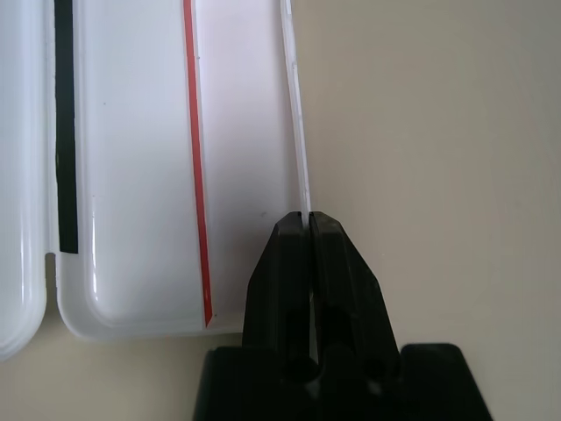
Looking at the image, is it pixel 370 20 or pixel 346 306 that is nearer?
pixel 346 306

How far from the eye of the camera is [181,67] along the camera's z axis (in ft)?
0.43

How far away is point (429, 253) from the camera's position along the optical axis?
11.6 cm

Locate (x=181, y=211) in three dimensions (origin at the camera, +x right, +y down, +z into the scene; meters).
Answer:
(-0.036, 0.000, 0.124)

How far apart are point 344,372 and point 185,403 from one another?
72 millimetres

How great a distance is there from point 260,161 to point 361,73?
5.1cm

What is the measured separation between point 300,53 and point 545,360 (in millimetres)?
136

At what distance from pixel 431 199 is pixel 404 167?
1.5 centimetres

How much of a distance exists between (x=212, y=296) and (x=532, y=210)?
0.12 metres

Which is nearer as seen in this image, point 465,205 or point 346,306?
point 346,306

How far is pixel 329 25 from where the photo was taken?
136 mm

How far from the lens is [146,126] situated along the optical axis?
0.13 meters

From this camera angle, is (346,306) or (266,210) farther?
(266,210)

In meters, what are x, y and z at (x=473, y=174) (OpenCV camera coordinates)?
(0.069, -0.014, 0.123)

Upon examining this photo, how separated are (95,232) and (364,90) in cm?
11.1

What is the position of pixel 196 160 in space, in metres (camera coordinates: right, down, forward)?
(-0.031, -0.019, 0.127)

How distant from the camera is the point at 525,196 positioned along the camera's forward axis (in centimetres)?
12.1

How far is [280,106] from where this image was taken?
0.13m

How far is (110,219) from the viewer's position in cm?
12.4

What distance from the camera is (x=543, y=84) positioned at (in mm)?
129

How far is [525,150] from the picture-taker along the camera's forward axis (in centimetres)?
12.4
